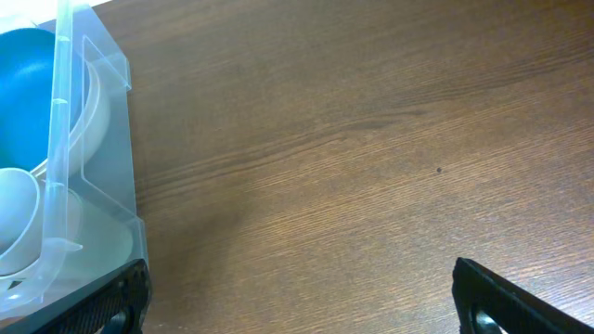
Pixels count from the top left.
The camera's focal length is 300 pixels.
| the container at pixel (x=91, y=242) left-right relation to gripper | Left |
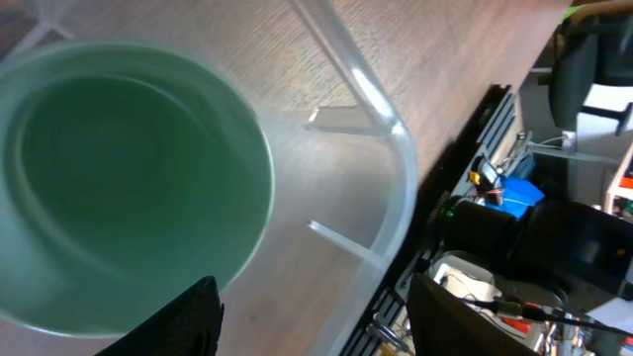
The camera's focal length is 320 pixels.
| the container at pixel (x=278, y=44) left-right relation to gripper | Left |
